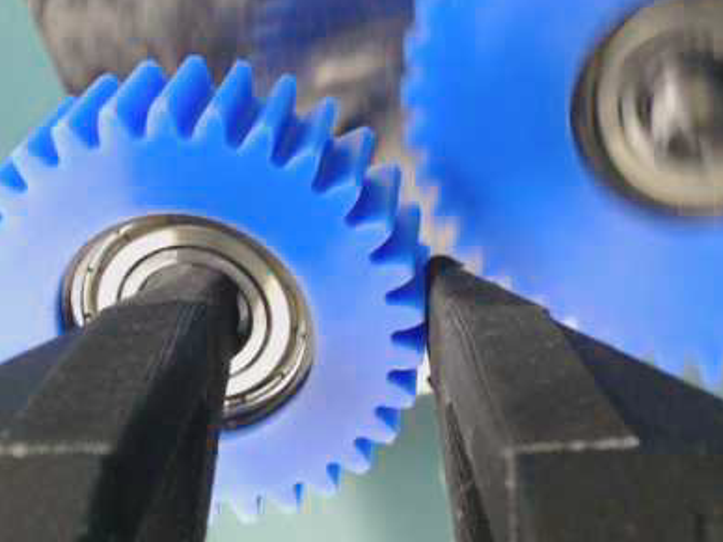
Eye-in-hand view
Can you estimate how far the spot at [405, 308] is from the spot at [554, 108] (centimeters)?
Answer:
3.7 cm
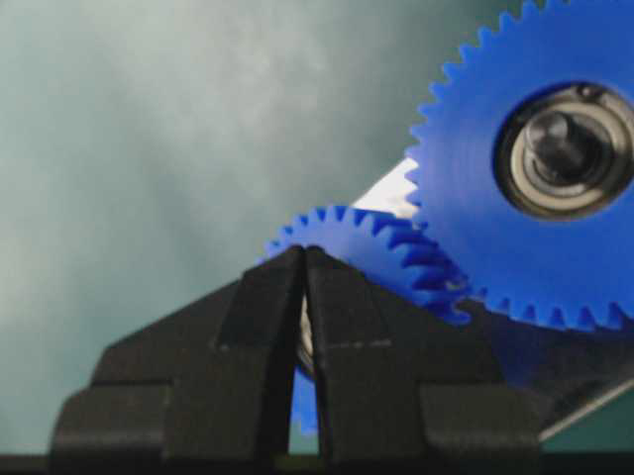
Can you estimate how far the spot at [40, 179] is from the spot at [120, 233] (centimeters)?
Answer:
9.1 cm
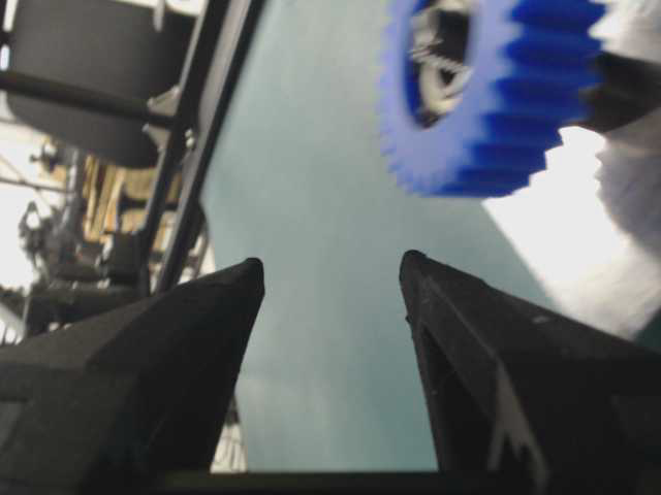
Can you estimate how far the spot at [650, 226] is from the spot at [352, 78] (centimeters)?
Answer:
23.5 cm
